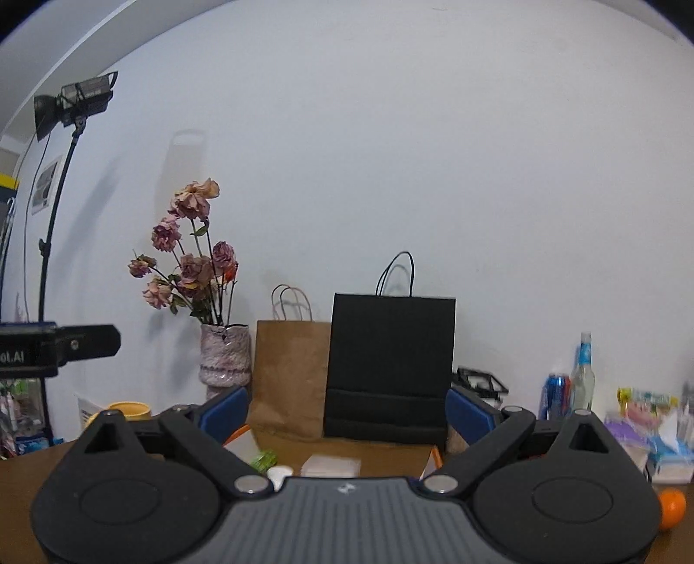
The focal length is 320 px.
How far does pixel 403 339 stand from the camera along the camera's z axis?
0.626 m

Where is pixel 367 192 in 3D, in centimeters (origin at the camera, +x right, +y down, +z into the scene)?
(4.7, -29.9, 76.3)

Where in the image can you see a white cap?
(280, 473)

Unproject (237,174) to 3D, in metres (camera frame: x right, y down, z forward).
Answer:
(-0.329, -0.413, 0.858)

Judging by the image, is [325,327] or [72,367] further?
[72,367]

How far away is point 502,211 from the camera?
68.5cm

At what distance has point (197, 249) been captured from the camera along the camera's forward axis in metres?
0.864

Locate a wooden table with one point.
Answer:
[29, 499]

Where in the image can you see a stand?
(60,185)

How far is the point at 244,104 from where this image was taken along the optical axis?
0.869 metres

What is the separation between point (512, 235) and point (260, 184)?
67.4 centimetres

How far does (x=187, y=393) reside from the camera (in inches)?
34.45

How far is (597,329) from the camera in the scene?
0.617m

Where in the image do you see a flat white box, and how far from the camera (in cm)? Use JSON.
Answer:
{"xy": [332, 467], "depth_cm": 46.4}

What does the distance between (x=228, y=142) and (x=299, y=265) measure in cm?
50.3

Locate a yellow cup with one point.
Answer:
(130, 410)

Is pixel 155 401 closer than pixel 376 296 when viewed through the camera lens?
No

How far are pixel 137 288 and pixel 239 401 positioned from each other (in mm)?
1076

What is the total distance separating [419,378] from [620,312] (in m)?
0.563

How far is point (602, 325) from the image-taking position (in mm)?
613

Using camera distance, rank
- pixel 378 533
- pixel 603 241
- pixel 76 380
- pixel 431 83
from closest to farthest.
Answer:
pixel 378 533, pixel 603 241, pixel 431 83, pixel 76 380

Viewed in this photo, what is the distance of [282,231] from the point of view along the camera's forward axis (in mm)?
812

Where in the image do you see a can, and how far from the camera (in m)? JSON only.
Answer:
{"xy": [558, 395], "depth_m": 0.591}
